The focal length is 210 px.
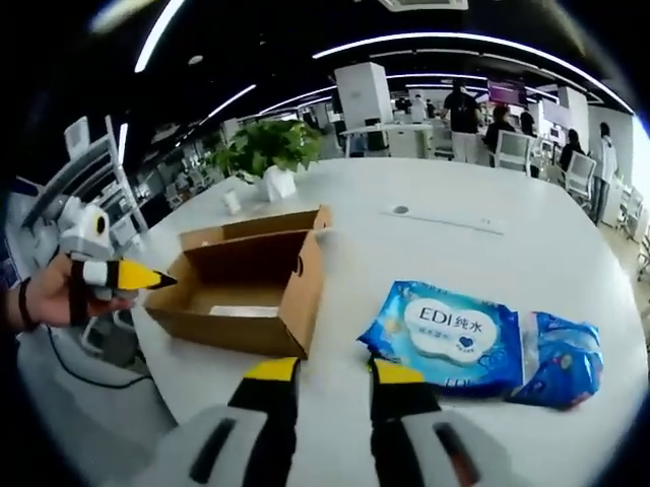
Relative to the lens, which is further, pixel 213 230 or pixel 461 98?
pixel 461 98

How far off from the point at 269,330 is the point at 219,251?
0.735ft

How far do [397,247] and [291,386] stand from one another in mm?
335

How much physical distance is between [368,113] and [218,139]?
4.184m

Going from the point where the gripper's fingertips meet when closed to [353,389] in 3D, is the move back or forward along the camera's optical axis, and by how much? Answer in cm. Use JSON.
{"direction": "forward", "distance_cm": 7.2}

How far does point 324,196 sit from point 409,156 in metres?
2.751

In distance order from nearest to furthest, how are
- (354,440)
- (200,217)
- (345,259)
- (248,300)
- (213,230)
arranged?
(354,440), (248,300), (345,259), (213,230), (200,217)

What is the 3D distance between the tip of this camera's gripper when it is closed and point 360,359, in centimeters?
11.7

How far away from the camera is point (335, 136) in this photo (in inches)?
192.28

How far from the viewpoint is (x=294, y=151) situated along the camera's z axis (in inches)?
24.44

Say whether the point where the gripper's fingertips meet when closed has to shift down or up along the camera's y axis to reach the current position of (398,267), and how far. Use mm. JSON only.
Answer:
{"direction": "up", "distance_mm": 46}

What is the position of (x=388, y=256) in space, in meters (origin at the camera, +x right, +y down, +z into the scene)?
(0.093, -0.009, 0.362)

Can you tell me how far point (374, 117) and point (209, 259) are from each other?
5369 millimetres

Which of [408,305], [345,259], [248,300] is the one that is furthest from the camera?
[345,259]

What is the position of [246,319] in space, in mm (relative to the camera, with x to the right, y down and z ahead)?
(-90, 59, 199)

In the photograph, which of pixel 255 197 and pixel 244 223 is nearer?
pixel 244 223

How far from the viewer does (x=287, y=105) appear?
4912 mm

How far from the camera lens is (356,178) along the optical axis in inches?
30.07

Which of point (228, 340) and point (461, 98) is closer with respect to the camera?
point (228, 340)

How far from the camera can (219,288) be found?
381mm

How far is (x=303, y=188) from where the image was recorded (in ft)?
2.563

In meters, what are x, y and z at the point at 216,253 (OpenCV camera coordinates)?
(-0.218, -0.016, 0.354)

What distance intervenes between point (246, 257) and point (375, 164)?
0.763 meters

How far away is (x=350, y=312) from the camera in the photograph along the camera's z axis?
0.935 ft

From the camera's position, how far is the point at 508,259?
0.946 ft

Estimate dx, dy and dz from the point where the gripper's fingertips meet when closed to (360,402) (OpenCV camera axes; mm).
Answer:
(15, 90, 59)

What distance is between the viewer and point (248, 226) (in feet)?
1.593
